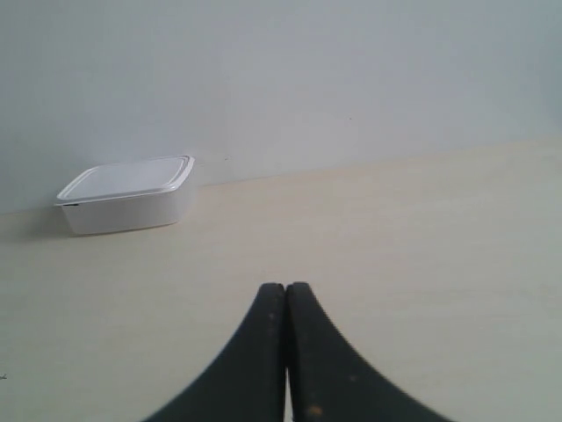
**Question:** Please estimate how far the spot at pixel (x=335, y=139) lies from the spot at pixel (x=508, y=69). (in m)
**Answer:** ~0.258 m.

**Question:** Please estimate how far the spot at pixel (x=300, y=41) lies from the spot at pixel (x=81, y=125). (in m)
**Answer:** ~0.342 m.

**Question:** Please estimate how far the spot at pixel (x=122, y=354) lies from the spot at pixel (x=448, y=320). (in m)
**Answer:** ~0.283 m.

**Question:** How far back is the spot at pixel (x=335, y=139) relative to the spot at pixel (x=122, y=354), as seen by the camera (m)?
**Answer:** ~0.279 m.

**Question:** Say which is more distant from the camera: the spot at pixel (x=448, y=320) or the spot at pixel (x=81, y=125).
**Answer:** The spot at pixel (x=81, y=125).

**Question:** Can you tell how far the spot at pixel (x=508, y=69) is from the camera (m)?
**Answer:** ~0.616 m.

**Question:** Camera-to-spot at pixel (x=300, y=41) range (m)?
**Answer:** ~0.593 m.

